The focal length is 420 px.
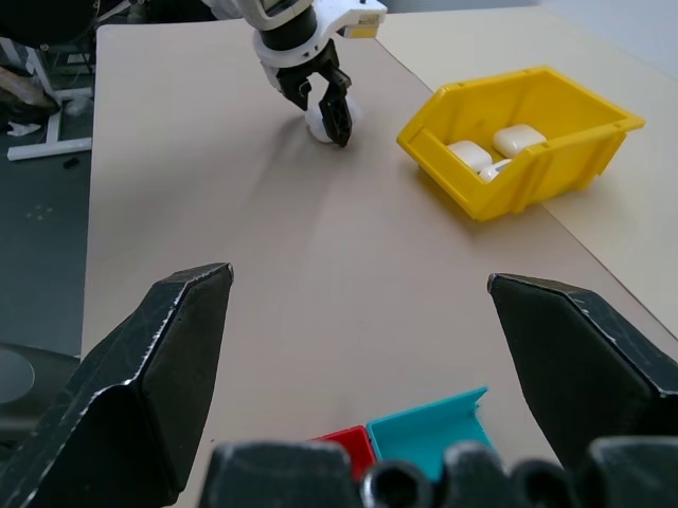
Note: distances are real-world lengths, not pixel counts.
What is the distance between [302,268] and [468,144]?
201mm

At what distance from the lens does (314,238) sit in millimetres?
334

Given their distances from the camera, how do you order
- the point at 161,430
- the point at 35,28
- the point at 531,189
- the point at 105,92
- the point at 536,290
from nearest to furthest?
the point at 161,430 < the point at 536,290 < the point at 35,28 < the point at 531,189 < the point at 105,92

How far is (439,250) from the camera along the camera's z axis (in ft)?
1.077

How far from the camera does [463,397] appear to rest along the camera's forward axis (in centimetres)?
21.7

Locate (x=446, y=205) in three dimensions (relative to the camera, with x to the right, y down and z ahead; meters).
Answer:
(0.099, -0.042, 0.368)

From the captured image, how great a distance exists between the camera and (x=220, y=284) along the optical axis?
91 millimetres

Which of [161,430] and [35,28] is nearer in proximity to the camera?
[161,430]

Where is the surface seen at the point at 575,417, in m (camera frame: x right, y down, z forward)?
(0.041, 0.028, 0.071)

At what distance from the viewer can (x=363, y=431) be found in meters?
0.193

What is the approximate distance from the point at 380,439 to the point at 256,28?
1.052ft

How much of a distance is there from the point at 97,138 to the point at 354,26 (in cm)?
27.4

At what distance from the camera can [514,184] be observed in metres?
0.328

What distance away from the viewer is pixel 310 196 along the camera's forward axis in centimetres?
37.1

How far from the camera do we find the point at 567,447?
7.3 centimetres

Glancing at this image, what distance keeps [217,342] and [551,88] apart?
0.427m

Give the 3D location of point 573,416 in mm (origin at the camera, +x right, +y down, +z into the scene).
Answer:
(41, 28, 71)

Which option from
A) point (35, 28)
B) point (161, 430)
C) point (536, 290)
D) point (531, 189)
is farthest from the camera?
point (531, 189)

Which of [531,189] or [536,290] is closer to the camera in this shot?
[536,290]

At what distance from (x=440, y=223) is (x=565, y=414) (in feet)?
0.940

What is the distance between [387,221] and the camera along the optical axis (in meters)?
0.350

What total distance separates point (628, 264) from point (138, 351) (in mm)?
371

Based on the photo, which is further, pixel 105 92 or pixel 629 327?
pixel 105 92
